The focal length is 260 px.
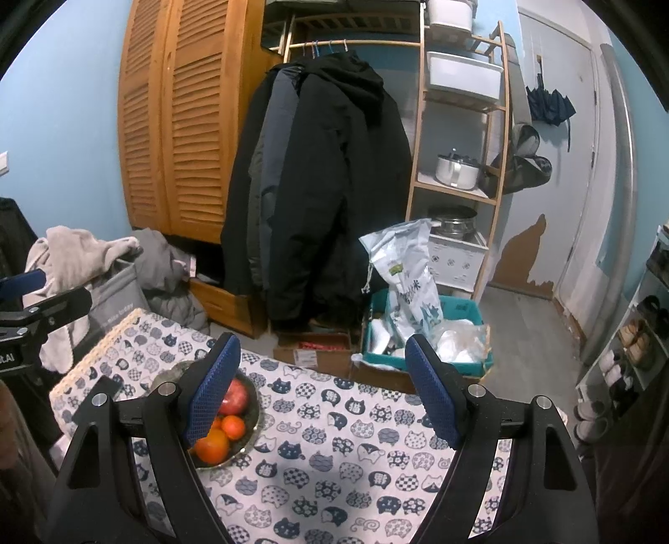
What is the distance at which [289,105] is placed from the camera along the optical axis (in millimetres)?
570

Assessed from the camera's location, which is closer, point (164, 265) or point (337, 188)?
point (337, 188)

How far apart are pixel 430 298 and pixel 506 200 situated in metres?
0.630

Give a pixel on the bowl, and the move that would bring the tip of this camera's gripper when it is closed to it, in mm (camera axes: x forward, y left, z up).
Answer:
[253,423], offset (238, 118, -219)

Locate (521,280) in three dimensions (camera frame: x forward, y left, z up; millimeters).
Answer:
(1412, -1383, -65)

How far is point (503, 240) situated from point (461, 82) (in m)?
1.206

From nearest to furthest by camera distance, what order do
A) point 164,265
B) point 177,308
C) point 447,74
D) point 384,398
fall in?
point 384,398 → point 447,74 → point 164,265 → point 177,308

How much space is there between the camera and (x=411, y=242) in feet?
2.123

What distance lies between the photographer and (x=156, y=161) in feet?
2.570

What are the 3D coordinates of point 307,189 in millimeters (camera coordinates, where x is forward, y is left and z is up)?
(593, 37, 192)

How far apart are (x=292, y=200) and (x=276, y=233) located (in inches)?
3.57

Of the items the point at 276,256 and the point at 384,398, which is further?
the point at 276,256

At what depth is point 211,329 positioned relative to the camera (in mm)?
1081

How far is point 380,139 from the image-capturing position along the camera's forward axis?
0.726 meters

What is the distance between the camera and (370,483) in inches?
12.10

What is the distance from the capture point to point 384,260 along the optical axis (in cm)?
58.7

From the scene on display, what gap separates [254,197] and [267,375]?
439 millimetres

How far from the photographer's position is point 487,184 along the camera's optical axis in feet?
2.436
